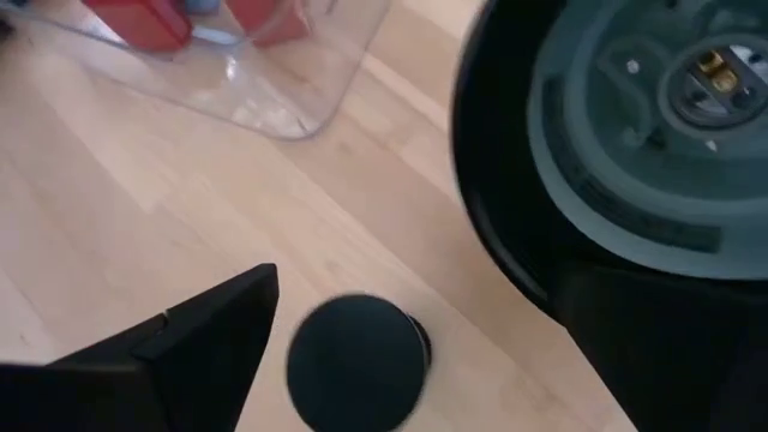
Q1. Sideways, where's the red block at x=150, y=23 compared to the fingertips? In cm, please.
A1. left by 17.7

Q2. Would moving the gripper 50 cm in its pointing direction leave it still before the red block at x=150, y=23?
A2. No

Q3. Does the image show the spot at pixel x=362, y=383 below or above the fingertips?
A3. Below

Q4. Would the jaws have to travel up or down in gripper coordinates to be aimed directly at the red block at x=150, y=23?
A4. up

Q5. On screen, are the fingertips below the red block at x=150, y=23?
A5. Yes

